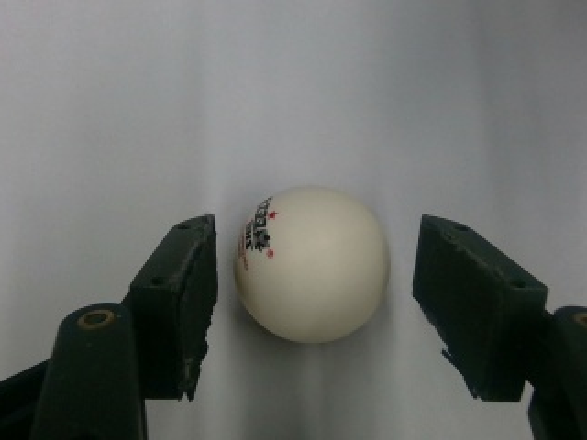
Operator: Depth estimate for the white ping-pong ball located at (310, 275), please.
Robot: 0.091 m
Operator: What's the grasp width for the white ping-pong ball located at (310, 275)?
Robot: 0.038 m
